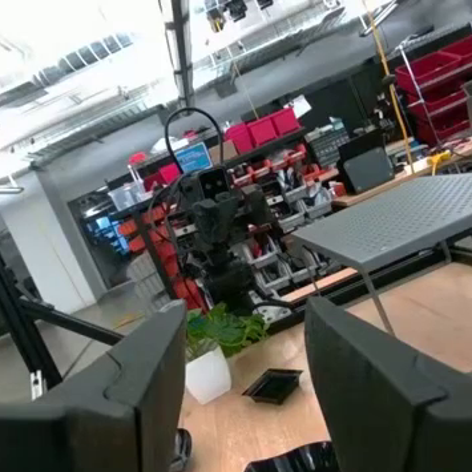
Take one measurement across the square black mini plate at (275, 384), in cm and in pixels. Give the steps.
Actual span ≈ 6.4 cm
Edge pixels: (258, 402), (291, 369)
Span in the image = √((291 − 258)² + (402 − 369)²) = 47 px
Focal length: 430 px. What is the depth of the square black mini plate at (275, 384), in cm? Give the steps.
Distance = focal length × actual span / span in the image = 430 × 6.4 / 47 = 58.6 cm
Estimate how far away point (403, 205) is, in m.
0.556
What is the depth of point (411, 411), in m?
0.060
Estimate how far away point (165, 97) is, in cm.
476.8
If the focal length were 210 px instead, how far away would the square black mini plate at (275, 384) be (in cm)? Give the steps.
Distance = focal length × actual span / span in the image = 210 × 6.4 / 47 = 28.6 cm
